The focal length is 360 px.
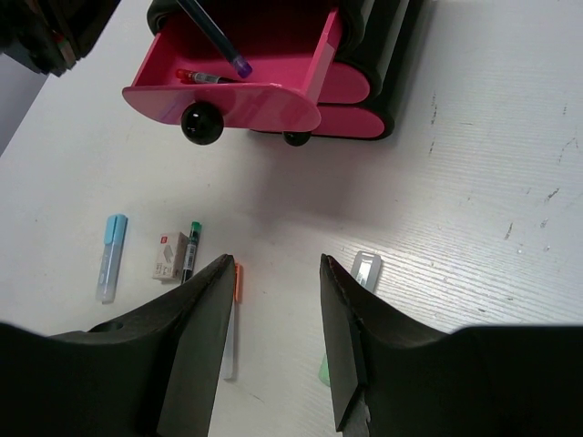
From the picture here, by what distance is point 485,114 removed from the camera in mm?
331

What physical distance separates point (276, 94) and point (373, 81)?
0.342 ft

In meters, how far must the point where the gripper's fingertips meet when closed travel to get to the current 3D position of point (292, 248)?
0.218

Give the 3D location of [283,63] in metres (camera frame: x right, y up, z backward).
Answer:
(-0.006, 0.124, -0.274)

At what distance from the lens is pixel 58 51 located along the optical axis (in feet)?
0.690

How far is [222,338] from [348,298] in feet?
0.175

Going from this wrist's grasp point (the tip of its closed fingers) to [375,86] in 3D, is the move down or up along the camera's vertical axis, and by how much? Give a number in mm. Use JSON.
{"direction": "up", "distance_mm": 128}

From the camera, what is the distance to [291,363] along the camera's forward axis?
325 millimetres

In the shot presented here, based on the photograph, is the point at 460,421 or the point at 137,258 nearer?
the point at 460,421

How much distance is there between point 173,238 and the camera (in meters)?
0.422

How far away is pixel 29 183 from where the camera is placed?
0.645 meters

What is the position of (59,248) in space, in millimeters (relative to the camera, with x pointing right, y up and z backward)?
(-352, -38, -536)

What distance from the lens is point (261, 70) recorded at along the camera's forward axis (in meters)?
0.282

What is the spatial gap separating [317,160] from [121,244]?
0.939ft

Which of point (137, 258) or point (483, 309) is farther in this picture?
point (137, 258)

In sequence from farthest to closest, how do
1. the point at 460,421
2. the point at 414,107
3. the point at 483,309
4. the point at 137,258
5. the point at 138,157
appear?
the point at 138,157 → the point at 137,258 → the point at 414,107 → the point at 483,309 → the point at 460,421

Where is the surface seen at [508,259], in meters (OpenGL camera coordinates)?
(0.173, -0.029, -0.282)

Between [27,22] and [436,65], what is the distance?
0.351 m

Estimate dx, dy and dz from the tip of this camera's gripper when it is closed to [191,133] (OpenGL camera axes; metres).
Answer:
(-0.065, 0.081, -0.105)

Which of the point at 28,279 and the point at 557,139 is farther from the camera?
the point at 28,279

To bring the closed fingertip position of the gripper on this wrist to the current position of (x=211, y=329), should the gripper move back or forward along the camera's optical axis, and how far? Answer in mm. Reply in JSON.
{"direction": "back", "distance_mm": 42}

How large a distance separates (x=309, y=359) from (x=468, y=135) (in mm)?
254

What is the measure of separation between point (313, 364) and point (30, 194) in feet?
1.995

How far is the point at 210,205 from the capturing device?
17.14 inches

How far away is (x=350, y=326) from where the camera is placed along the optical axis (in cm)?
7.8

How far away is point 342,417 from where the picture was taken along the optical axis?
3.53 inches

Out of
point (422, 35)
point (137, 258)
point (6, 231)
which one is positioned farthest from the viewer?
point (6, 231)
